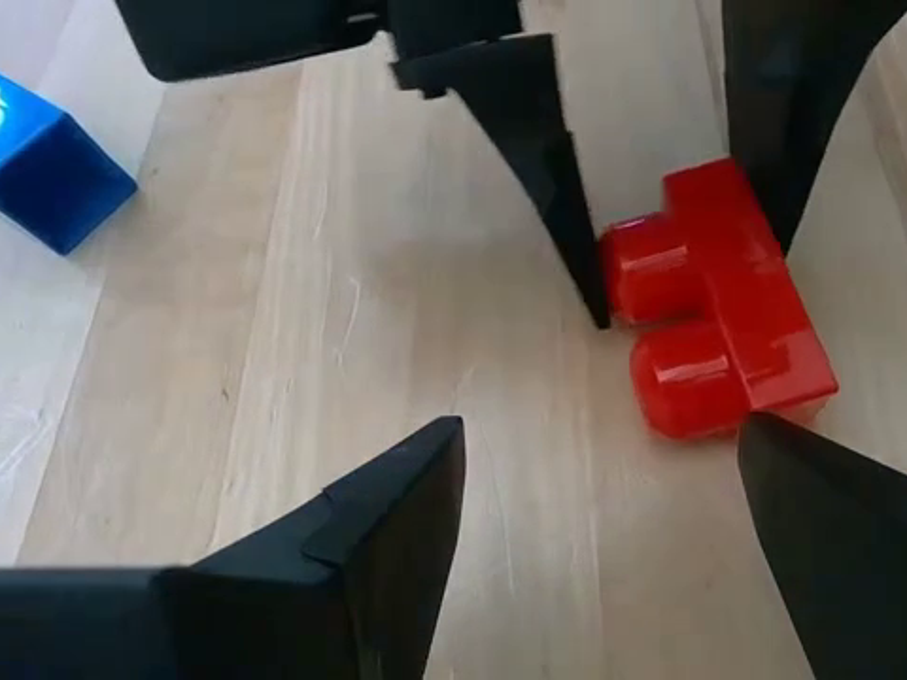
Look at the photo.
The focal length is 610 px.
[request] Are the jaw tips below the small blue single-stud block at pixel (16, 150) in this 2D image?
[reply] Yes.
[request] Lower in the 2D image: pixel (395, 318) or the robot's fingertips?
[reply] The robot's fingertips are lower in the 2D image.
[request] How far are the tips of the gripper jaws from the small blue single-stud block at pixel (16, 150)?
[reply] Close to 0.174 metres.
